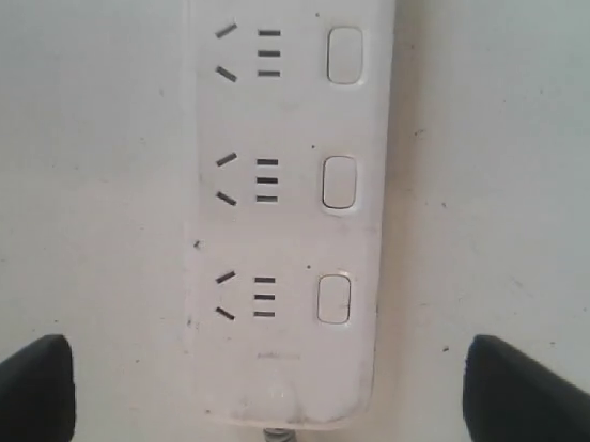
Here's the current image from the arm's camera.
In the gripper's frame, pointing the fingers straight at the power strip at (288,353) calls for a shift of 7 mm to the right and 34 mm down.
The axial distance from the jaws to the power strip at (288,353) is 59 mm.
